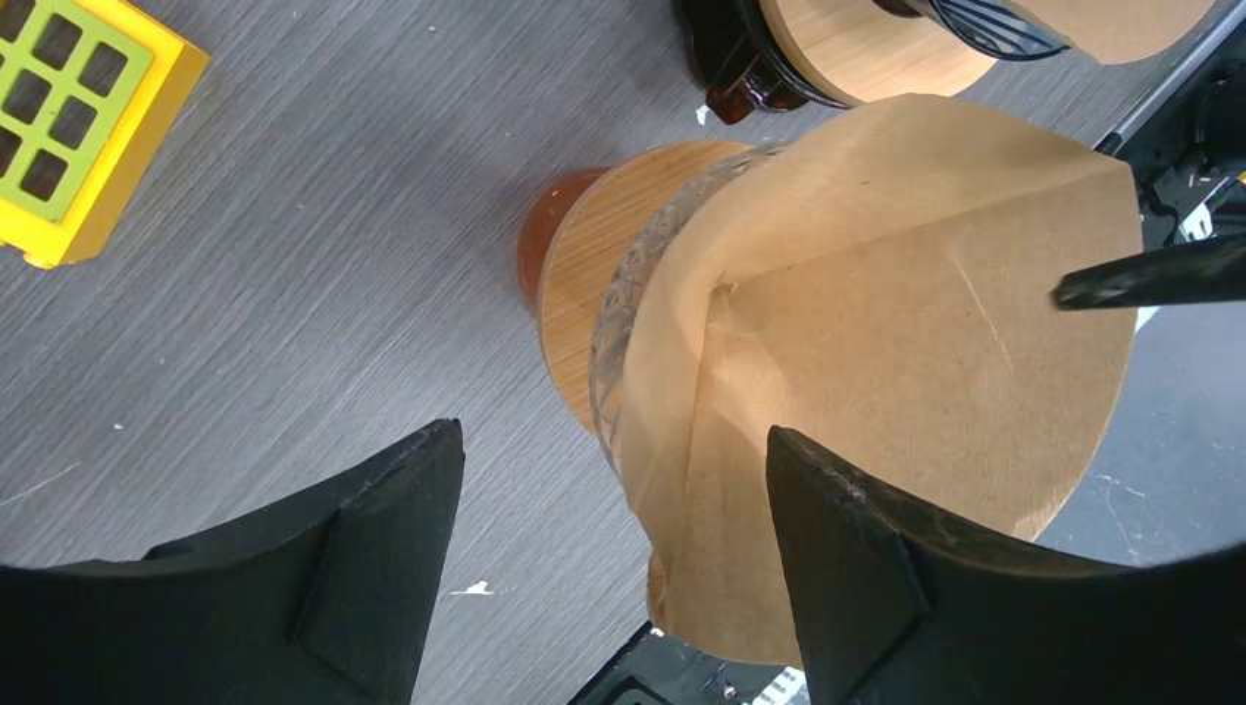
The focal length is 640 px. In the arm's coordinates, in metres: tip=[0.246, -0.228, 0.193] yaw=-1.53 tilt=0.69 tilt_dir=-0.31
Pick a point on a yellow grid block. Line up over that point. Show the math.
Yellow grid block: at (62, 241)
Going straight down, the gripper lands at: (612, 432)
Offset right in the picture ≈ -0.172 m
Offset up in the picture ≈ 0.040 m
Picture right, in the arm's axes = (cos(yaw), sin(yaw)) = (cos(-1.53), sin(-1.53)) = (0.041, -0.999)
Picture up, in the arm's axes = (-sin(yaw), cos(yaw)) = (0.999, 0.041)
Move = offset right × picture right + offset up × picture up = -0.172 × (0.041, -0.999) + 0.040 × (0.999, 0.041) = (0.033, 0.173) m
Goal = tip + move = (0.246, -0.228) + (0.033, 0.173) = (0.279, -0.055) m
Distance to move = √(0.033² + 0.173²) = 0.176 m
Already lined up (within 0.02 m)? 0.176 ≥ 0.02, so no
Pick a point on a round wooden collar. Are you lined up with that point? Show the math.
Round wooden collar: at (616, 206)
Going straight down, the gripper lands at: (612, 432)
Offset right in the picture ≈ 0.010 m
Offset up in the picture ≈ 0.052 m
Picture right, in the arm's axes = (cos(yaw), sin(yaw)) = (cos(-1.53), sin(-1.53)) = (0.041, -0.999)
Picture up, in the arm's axes = (-sin(yaw), cos(yaw)) = (0.999, 0.041)
Move = offset right × picture right + offset up × picture up = 0.010 × (0.041, -0.999) + 0.052 × (0.999, 0.041) = (0.052, -0.008) m
Goal = tip + move = (0.246, -0.228) + (0.052, -0.008) = (0.298, -0.236) m
Distance to move = √(0.052² + (-0.008)²) = 0.053 m
Lined up (within 0.02 m)? 0.053 ≥ 0.02, so no
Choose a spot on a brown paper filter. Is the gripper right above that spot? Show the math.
Brown paper filter: at (845, 319)
Going straight down, the gripper lands at: (612, 432)
Offset right in the picture ≈ 0.056 m
Offset up in the picture ≈ 0.026 m
Picture right, in the arm's axes = (cos(yaw), sin(yaw)) = (cos(-1.53), sin(-1.53)) = (0.041, -0.999)
Picture up, in the arm's axes = (-sin(yaw), cos(yaw)) = (0.999, 0.041)
Move = offset right × picture right + offset up × picture up = 0.056 × (0.041, -0.999) + 0.026 × (0.999, 0.041) = (0.028, -0.055) m
Goal = tip + move = (0.246, -0.228) + (0.028, -0.055) = (0.274, -0.283) m
Distance to move = √(0.028² + (-0.055)²) = 0.062 m
Lined up (within 0.02 m)? 0.062 ≥ 0.02, so no
